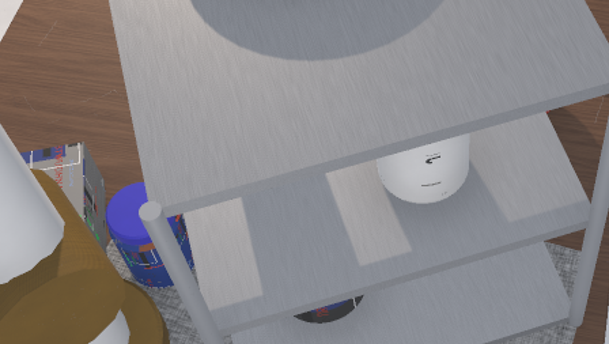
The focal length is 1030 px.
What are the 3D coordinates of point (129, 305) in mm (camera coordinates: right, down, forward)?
(-160, 123, 967)

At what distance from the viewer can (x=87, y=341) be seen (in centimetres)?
84.5

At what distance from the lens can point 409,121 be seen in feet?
2.10

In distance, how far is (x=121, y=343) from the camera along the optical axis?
0.93 meters

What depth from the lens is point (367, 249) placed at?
0.80 m

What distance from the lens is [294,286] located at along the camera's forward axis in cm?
78.5

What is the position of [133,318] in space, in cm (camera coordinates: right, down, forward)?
(-15.5, 13.4, 95.9)

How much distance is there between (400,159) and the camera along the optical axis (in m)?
0.76

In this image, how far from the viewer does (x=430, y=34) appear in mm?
677

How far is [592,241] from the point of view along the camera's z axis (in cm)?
80.1

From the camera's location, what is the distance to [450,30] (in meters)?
0.68

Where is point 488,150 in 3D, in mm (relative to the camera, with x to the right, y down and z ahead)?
(151, -18, 831)
